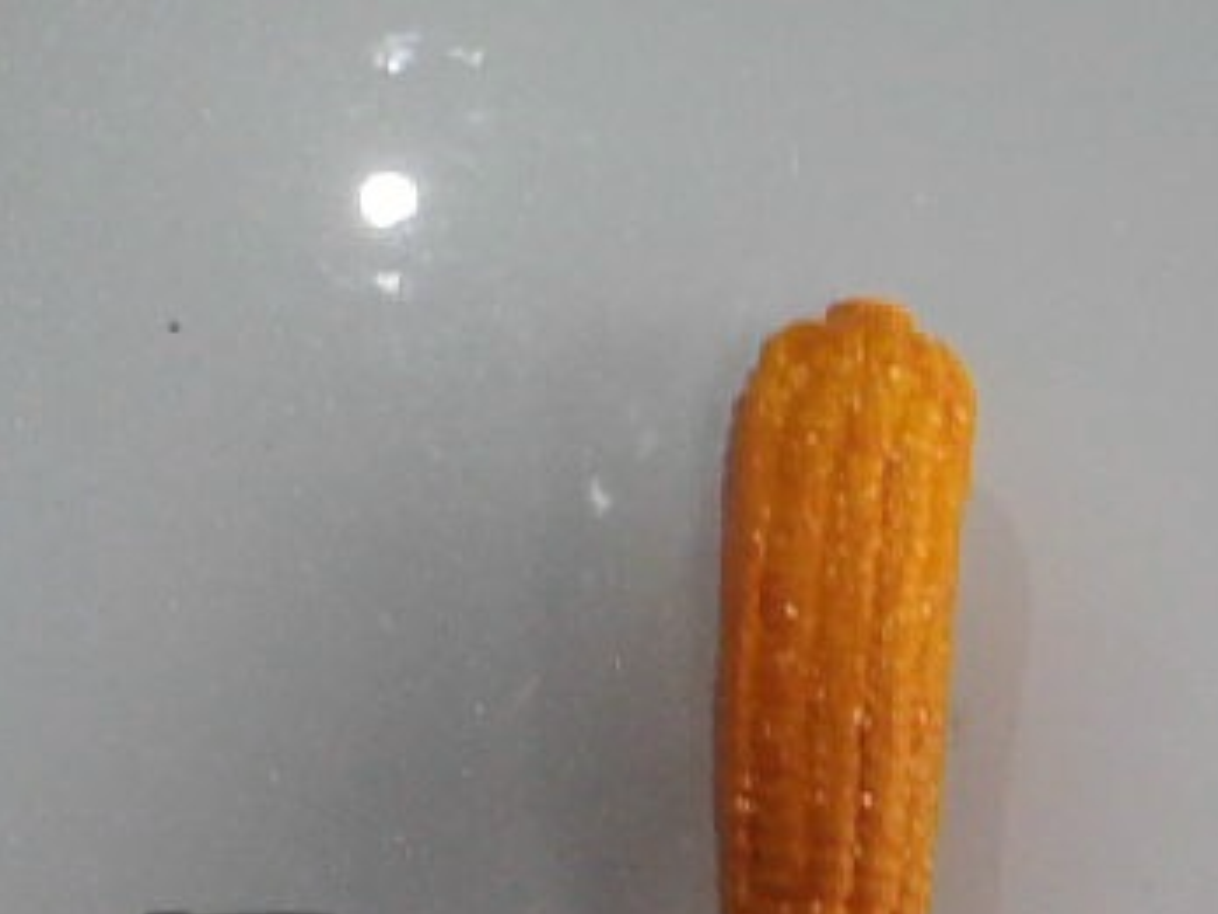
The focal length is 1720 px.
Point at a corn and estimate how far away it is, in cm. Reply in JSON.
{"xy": [852, 421], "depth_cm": 31.0}
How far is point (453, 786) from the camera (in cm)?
33.8
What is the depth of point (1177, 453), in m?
0.35
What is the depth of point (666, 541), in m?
0.35
